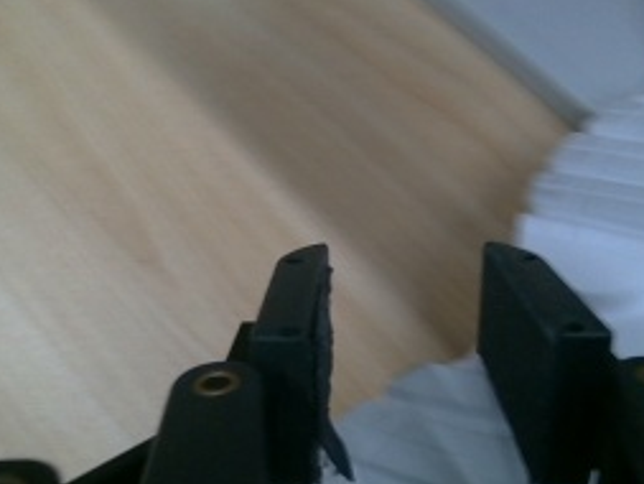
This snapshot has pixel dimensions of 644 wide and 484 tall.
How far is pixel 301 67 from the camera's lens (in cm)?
19.6

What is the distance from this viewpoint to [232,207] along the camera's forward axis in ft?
0.600

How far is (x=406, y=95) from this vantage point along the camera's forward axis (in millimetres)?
193

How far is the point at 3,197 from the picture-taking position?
18.4 centimetres

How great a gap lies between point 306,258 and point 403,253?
0.279 ft

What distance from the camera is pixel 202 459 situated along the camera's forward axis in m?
0.057

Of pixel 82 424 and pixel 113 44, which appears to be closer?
pixel 82 424

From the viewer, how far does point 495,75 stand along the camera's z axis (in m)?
0.195

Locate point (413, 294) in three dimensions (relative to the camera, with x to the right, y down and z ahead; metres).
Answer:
(0.030, 0.017, 0.175)

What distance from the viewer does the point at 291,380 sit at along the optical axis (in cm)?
7.4

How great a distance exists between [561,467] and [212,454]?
0.154 feet

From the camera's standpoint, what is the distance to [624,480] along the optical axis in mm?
61

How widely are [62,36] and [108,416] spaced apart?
130 millimetres

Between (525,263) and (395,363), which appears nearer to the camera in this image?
(525,263)

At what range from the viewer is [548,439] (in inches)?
2.83

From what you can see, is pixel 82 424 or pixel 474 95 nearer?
pixel 82 424

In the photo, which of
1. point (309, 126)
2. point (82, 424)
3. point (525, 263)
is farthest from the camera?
point (309, 126)

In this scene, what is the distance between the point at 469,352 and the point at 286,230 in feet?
0.230

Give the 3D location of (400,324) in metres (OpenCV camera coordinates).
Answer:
(0.025, 0.026, 0.173)

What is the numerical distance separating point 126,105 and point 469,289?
0.130 m

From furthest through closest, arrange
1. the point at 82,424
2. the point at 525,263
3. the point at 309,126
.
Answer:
the point at 309,126, the point at 82,424, the point at 525,263

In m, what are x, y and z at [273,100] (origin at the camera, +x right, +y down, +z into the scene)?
(-0.016, -0.049, 0.193)

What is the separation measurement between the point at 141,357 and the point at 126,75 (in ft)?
0.315
